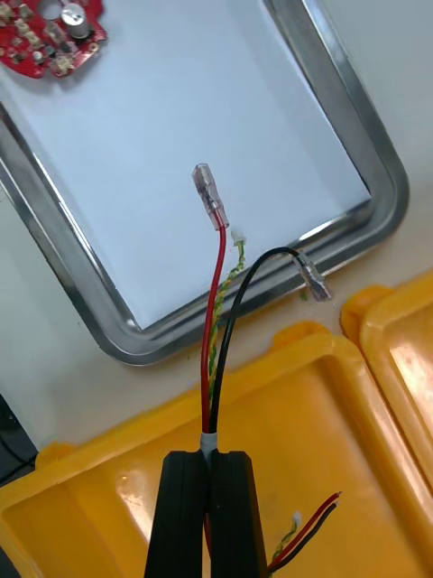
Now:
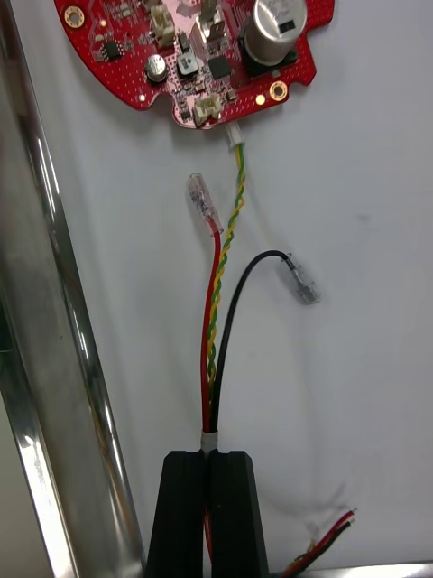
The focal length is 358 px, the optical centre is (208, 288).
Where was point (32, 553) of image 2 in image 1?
[75, 344]
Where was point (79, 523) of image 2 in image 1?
[81, 284]
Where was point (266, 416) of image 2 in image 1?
[157, 205]
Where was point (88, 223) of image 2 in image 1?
[39, 143]
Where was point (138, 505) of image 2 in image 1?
[116, 285]
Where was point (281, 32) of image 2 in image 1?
[76, 20]
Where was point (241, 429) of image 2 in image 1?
[148, 217]
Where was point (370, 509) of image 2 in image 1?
[232, 236]
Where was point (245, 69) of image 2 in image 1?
[75, 43]
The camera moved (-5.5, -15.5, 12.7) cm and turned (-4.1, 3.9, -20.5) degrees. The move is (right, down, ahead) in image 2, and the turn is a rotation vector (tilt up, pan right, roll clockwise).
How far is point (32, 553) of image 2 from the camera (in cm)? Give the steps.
In image 1: (75, 344)
Lens distortion: small
Without the rotation = (75, 344) rotated by (4.1, -3.9, 20.5) degrees = (41, 264)
Disparity in y = 264 - 553 = -289 px
Pixels from centre = 264 - 288 = -24 px
Depth = (focal length * move down - pixels from centre * move ahead) / disparity = (358 * (-15.5) - (-24) * 12.7) / (-289) = (-5549 - (-304.8)) / (-289) = -5244.2 / (-289) = 18.1 cm
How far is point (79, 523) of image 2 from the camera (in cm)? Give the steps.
In image 1: (81, 284)
Lens distortion: small
Without the rotation = (81, 284) rotated by (4.1, -3.9, 20.5) degrees = (67, 208)
Disparity in y = 208 - 523 = -315 px
Pixels from centre = 208 - 288 = -80 px
Depth = (focal length * move down - pixels from centre * move ahead) / disparity = (358 * (-15.5) - (-80) * 12.7) / (-315) = (-5549 - (-1016)) / (-315) = -4533 / (-315) = 14.4 cm
